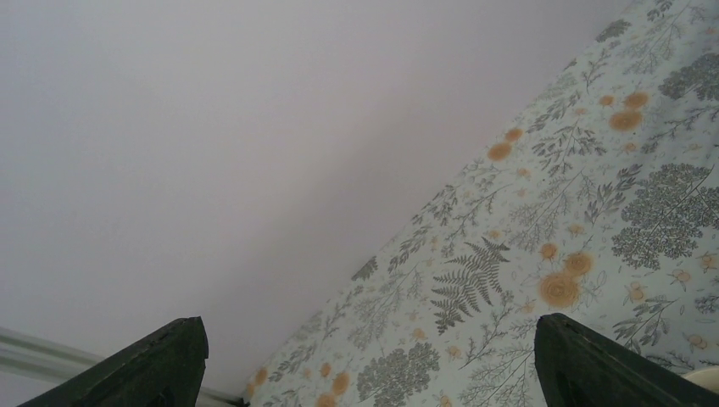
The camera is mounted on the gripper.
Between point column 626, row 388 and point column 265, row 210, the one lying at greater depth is point column 265, row 210.
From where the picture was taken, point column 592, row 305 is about forty-two centimetres away.
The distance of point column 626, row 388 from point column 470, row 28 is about fifty-six centimetres.
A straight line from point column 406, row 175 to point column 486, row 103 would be eighteen centimetres long.
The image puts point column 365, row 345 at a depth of fifty-six centimetres.
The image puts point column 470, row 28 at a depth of fifty-three centimetres.
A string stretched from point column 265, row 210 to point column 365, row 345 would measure twenty-five centimetres.
